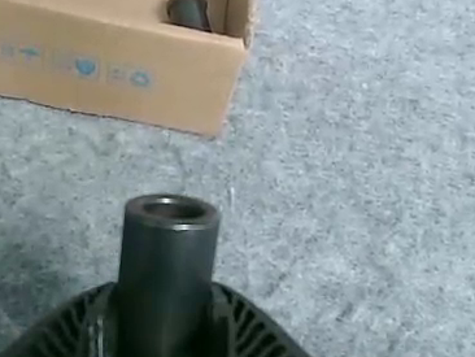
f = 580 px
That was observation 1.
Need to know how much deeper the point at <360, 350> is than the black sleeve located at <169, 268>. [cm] 10.3
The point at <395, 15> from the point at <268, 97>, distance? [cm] 12.0
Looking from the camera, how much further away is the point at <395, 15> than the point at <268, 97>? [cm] 7.2
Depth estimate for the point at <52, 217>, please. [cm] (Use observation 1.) 21.4
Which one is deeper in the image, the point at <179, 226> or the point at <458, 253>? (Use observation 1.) point at <458, 253>
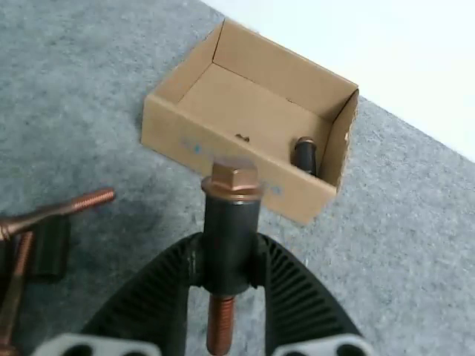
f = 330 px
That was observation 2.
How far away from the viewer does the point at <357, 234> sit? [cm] 28.5
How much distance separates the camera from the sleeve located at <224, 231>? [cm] 10.7
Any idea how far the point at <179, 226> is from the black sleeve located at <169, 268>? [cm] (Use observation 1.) 0.8
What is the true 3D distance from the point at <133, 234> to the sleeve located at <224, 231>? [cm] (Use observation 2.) 13.7
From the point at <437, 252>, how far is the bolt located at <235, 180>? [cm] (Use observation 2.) 27.1
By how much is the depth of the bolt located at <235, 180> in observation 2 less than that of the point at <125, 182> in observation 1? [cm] 12.8
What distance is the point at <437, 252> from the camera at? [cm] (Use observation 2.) 30.1
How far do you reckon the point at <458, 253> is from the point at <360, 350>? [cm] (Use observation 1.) 6.9
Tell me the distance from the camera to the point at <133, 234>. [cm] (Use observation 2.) 22.4
